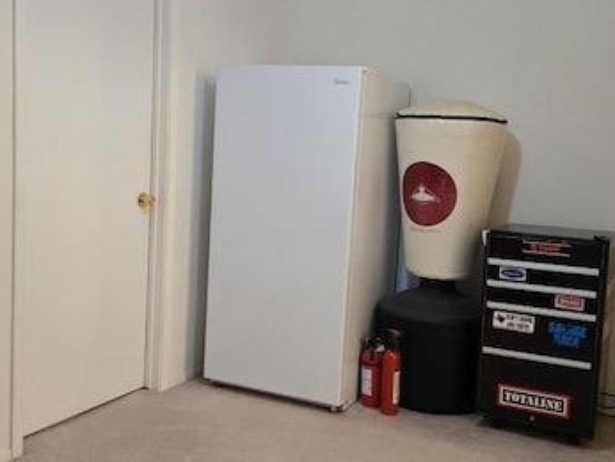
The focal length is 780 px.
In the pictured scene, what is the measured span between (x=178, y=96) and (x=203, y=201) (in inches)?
21.3

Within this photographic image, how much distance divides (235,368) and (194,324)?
336 mm

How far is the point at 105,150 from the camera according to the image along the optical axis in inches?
128

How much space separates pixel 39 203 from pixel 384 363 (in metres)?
1.62

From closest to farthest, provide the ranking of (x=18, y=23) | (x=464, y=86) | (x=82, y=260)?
1. (x=18, y=23)
2. (x=82, y=260)
3. (x=464, y=86)

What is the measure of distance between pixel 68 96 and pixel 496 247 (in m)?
1.84

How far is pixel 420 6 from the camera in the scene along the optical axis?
153 inches

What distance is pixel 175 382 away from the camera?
3.70m

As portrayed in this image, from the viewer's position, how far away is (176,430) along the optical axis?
3.14m

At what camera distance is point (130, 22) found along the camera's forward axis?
10.8 feet

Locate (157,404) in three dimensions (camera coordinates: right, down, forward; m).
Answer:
(-0.67, 0.77, 3.44)

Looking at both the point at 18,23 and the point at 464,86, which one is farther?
the point at 464,86

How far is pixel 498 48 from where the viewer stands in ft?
12.2

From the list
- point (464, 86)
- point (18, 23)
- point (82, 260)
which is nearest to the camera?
point (18, 23)

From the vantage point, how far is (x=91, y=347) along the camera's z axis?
329cm

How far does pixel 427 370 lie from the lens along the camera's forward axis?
11.4ft

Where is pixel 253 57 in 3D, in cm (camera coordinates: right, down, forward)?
(-28, -90, 402)

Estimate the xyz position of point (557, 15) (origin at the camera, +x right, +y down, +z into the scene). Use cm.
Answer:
(115, -99, 359)

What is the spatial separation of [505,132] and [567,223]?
1.67 feet

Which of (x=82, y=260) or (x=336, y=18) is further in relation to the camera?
(x=336, y=18)

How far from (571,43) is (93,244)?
91.2 inches

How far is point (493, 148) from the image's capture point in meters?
3.47
